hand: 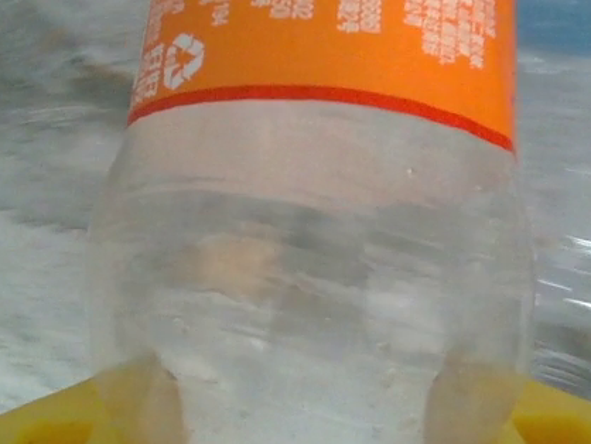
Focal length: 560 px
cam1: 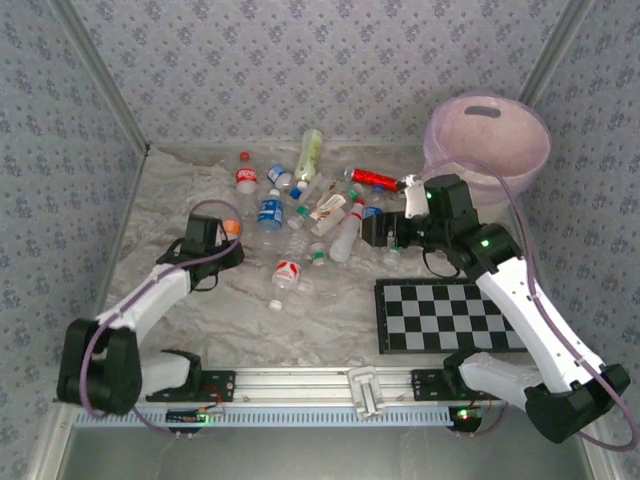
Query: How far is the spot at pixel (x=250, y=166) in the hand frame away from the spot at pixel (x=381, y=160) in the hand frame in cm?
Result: Looks like 1.5 cm.
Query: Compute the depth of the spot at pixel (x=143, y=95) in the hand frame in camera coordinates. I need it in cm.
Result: 7.3 cm, roughly.
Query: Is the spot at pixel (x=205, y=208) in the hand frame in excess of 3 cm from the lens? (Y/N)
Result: Y
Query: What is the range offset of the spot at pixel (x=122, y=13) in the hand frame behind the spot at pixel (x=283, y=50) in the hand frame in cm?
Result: Approximately 9.5 cm.
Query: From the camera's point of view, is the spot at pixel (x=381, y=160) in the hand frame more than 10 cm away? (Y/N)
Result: N
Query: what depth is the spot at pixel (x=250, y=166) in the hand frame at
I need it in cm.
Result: Somewhere near 6.2 cm.
